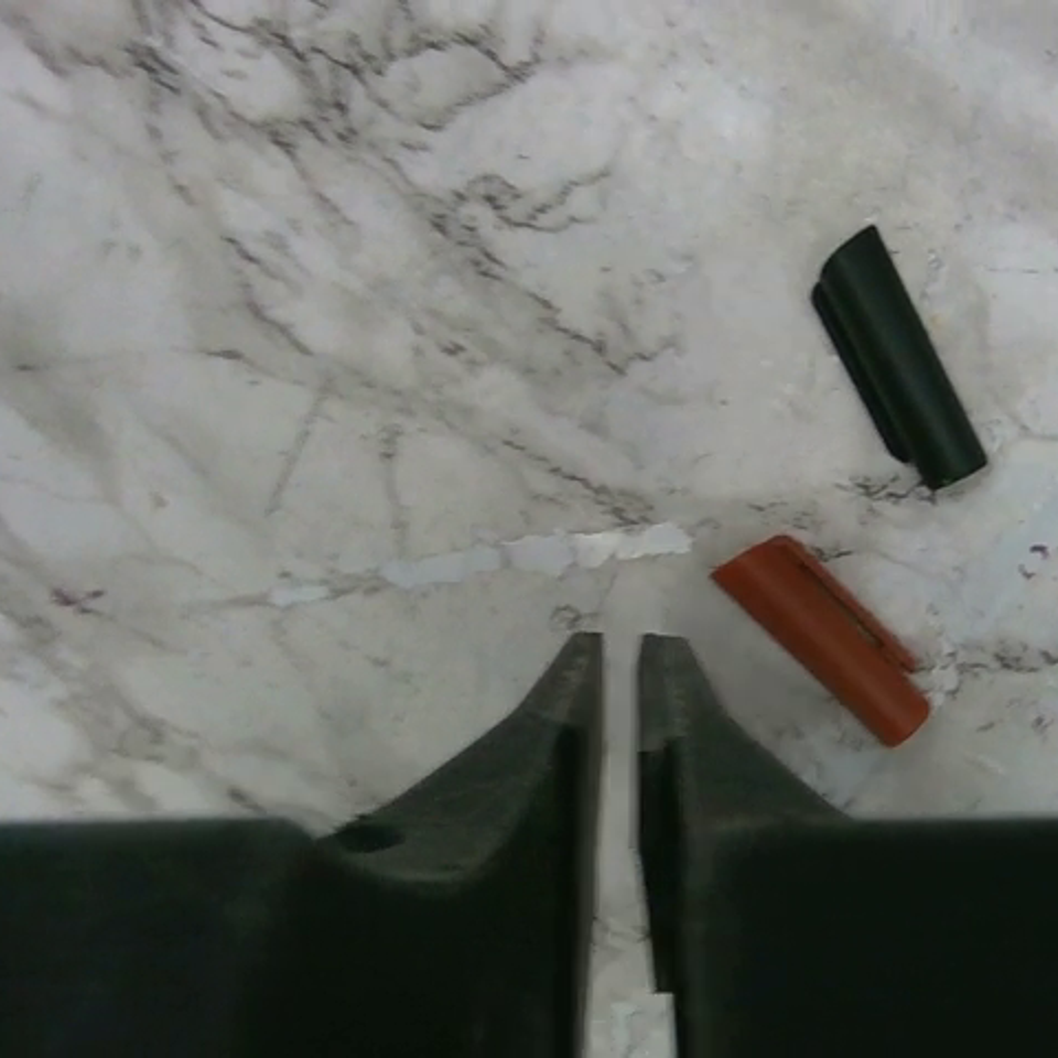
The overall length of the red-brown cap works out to 0.041 meters.
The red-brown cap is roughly 0.014 meters across.
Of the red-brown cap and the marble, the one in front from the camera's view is the red-brown cap.
